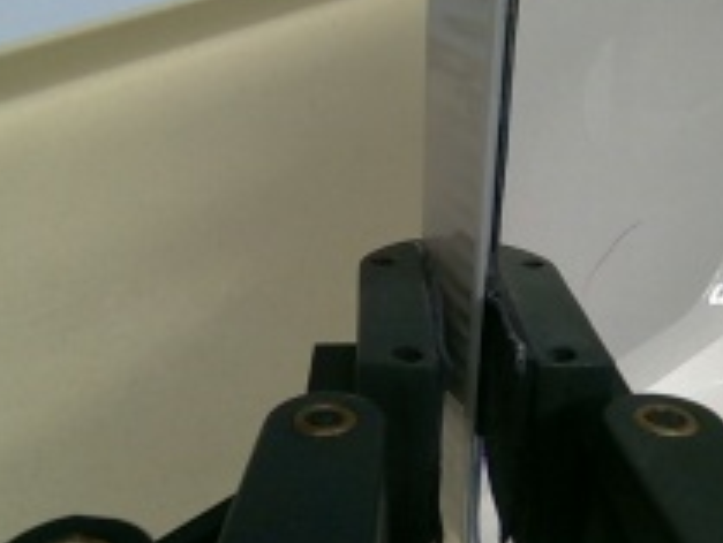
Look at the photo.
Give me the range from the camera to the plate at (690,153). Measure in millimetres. 165 millimetres
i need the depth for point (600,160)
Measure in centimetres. 14.6 centimetres
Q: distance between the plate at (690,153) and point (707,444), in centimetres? 11.3 centimetres
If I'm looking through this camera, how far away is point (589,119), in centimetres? 13.7 centimetres
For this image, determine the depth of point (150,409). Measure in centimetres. 17.1 centimetres
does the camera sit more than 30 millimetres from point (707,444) yes
